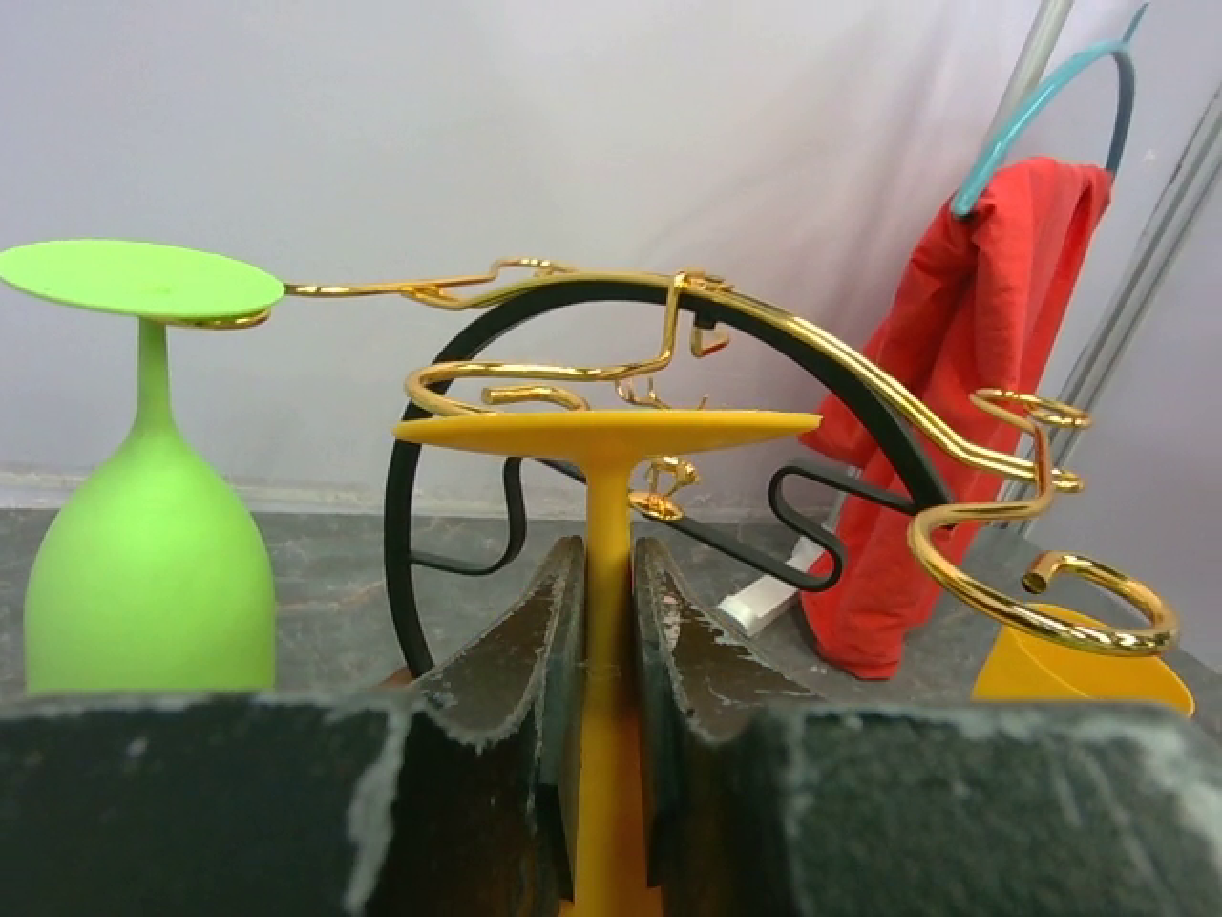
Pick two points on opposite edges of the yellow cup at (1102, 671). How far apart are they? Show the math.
Physical size ≈ 8.9 cm
Edges: (984, 663), (1176, 677)
Apparent size = √((1176 - 984)² + (677 - 663)²) = 193 px
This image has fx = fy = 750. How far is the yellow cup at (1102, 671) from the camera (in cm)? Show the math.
Distance = focal length × physical size / apparent size = 750 × 8.9 / 193 = 34.6 cm
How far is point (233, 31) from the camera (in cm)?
44.5
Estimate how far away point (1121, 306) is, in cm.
85.9
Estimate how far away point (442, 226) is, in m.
0.535
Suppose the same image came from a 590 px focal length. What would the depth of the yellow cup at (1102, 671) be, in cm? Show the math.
Distance = focal length × physical size / apparent size = 590 × 8.9 / 193 = 27.2 cm
